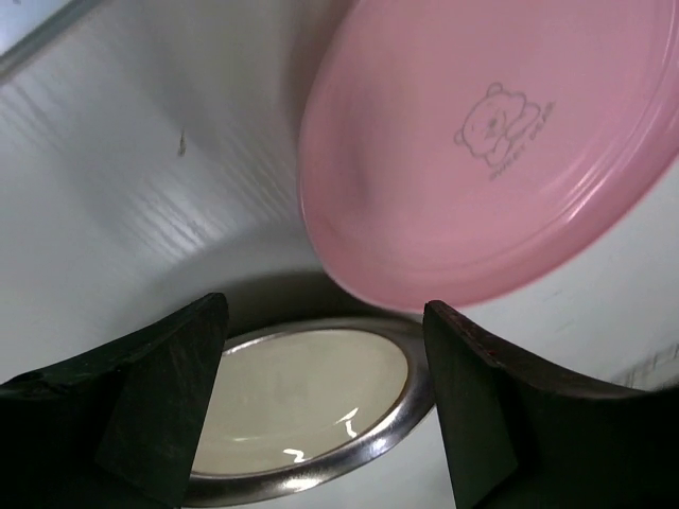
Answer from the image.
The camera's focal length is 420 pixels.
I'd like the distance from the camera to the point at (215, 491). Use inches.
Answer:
12 inches
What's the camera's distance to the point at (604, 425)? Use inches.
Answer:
2 inches
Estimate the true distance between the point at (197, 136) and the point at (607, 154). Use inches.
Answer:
8 inches
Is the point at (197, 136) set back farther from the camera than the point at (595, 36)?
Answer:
no
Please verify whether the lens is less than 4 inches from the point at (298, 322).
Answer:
no
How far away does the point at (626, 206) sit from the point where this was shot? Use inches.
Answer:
9 inches
